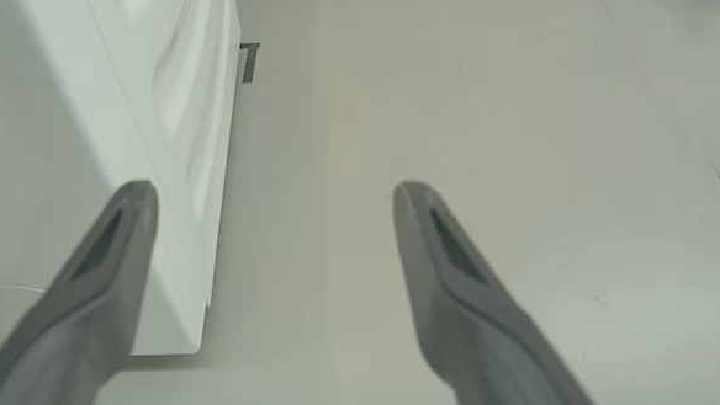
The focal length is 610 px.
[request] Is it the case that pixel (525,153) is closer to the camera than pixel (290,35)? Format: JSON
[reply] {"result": true}
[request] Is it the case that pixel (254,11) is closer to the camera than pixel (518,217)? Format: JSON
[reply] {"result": false}
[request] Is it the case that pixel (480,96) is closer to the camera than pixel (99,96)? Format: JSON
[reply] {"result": false}
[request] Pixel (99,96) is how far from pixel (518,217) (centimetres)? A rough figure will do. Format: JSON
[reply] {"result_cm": 37}
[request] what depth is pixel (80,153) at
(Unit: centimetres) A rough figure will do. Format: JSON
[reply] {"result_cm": 25}
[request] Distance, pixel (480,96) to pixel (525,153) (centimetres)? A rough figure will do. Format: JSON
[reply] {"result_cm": 9}
